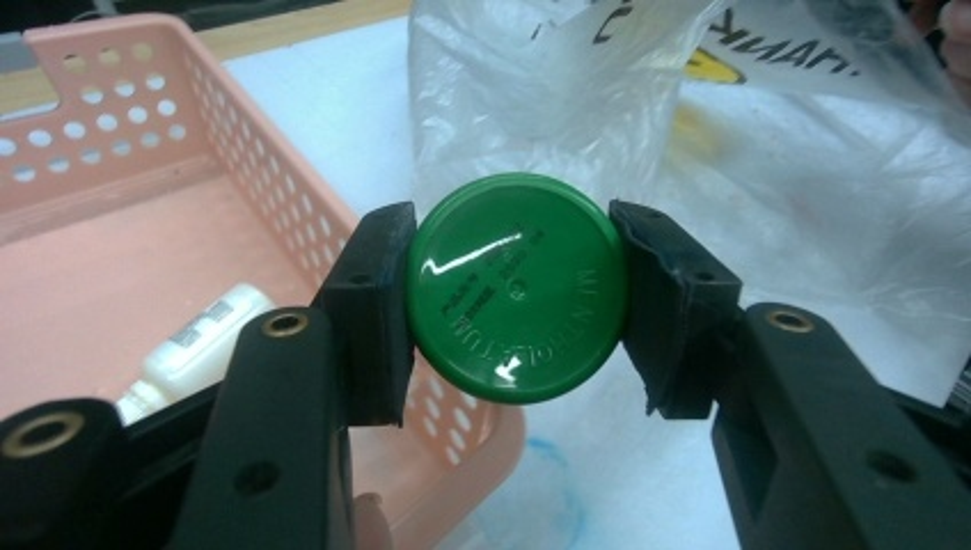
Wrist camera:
Hey, how wide's the green-capped bottle at pixel <516, 285> in mm? No need to be exact. Just the number.
Answer: 36
Need depth of the green-capped bottle at pixel <516, 285> from the camera. (in mm) No need to be exact. Just the number.
Answer: 82
